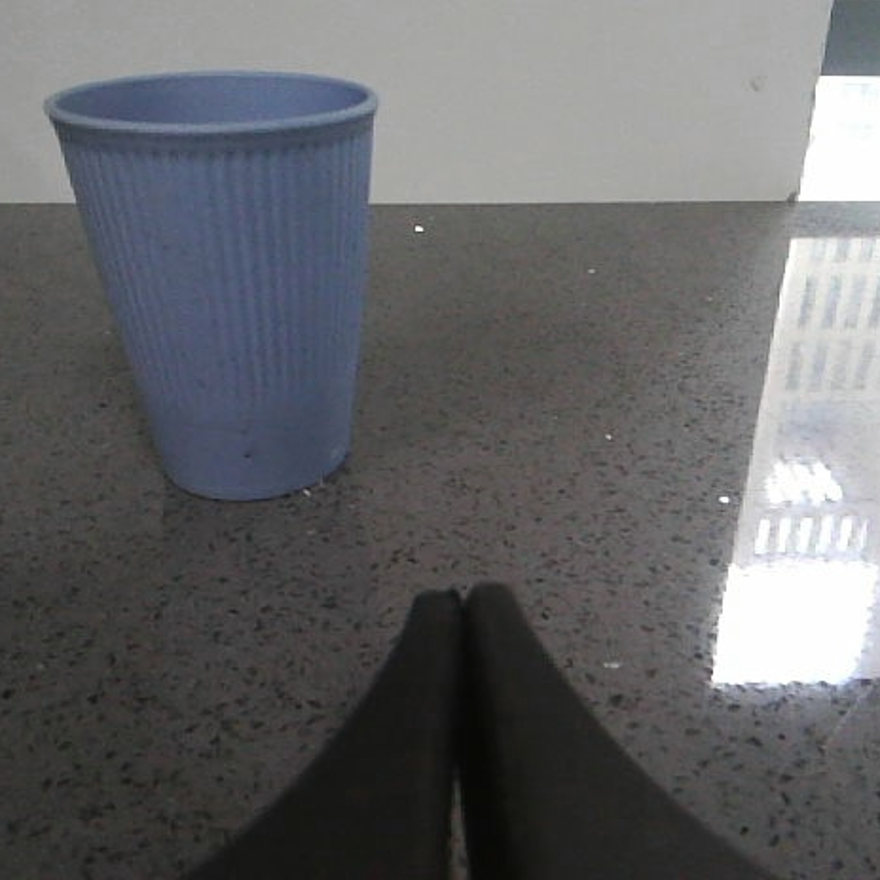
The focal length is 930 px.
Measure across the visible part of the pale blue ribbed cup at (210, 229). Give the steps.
Actual span ~ 12.3 cm
Edges: (210, 73), (210, 497)
Span in pixels = 497 - 73 = 424 px
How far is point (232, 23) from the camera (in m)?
0.50
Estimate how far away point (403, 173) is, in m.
0.54
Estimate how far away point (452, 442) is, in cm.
30.1
